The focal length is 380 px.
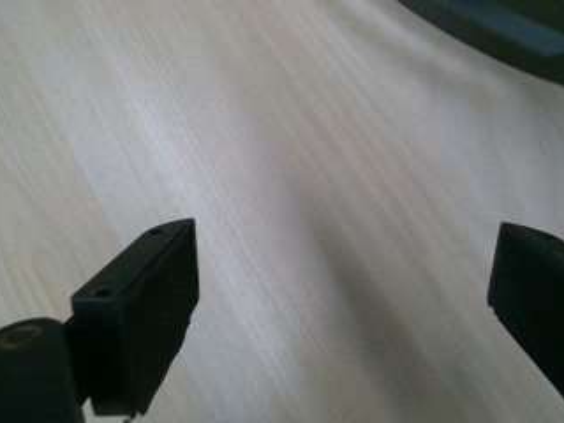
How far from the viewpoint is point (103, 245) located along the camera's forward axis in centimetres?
16.1

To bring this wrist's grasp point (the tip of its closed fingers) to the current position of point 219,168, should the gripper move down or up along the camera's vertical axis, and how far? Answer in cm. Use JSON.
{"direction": "up", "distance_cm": 2.3}

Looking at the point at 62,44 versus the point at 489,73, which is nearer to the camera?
the point at 489,73

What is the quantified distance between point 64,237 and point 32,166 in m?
0.033

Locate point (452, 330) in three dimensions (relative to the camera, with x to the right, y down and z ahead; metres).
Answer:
(0.061, 0.043, 0.134)

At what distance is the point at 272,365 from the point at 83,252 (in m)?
0.090

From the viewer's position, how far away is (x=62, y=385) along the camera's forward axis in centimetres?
5.1

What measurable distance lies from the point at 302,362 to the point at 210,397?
4.0 centimetres

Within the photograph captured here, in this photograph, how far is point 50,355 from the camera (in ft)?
0.185

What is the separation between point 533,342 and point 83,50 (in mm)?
185

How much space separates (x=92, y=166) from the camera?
0.162m

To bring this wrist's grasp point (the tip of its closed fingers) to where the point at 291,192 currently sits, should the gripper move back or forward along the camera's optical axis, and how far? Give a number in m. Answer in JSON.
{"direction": "forward", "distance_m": 0.034}

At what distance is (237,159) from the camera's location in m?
0.150

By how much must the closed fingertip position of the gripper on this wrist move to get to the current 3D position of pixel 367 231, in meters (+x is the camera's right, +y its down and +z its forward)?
(0.016, 0.001, 0.029)

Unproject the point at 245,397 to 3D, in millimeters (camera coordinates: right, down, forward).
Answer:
(-14, 72, 149)

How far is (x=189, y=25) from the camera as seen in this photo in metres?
0.154

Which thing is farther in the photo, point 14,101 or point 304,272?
point 14,101

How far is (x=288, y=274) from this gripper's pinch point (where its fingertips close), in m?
0.041

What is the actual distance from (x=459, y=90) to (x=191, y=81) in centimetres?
10.2

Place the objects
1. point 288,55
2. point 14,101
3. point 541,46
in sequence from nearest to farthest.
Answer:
1. point 541,46
2. point 288,55
3. point 14,101

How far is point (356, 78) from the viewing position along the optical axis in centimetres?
14.1

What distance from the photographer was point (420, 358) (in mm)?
136

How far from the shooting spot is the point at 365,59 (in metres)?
0.140

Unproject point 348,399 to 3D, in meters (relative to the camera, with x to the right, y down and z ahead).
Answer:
(0.025, 0.070, 0.141)

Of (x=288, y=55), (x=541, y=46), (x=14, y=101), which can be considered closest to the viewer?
(x=541, y=46)

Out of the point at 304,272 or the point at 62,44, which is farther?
the point at 62,44

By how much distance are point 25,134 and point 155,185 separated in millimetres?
63
